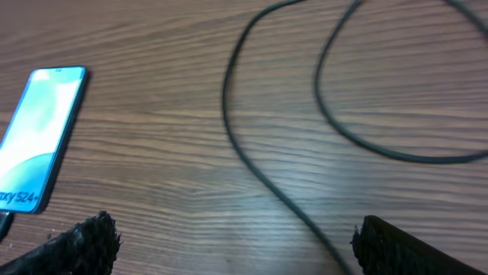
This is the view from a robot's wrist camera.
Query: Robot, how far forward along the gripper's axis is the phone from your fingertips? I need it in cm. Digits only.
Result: 15.1
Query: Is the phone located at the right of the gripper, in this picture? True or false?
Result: false
